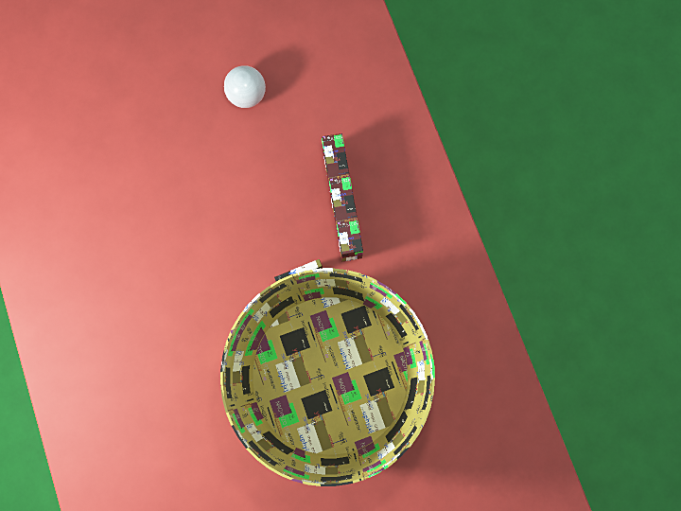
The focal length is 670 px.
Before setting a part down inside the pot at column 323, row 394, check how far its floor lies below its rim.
0.145 m.

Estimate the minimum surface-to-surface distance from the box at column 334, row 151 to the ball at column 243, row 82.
0.106 m.

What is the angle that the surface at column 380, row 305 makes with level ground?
81°.

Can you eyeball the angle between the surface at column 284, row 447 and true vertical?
11°.

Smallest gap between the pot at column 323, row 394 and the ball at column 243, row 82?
0.267 m.

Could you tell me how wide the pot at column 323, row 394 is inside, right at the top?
0.231 m.

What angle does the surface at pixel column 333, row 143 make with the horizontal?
0°.

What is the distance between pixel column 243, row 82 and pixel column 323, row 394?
0.426 m.

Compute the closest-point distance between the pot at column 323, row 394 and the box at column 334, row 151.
0.037 m.

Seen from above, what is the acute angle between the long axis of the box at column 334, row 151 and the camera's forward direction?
8°.

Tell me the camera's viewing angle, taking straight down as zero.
10°.

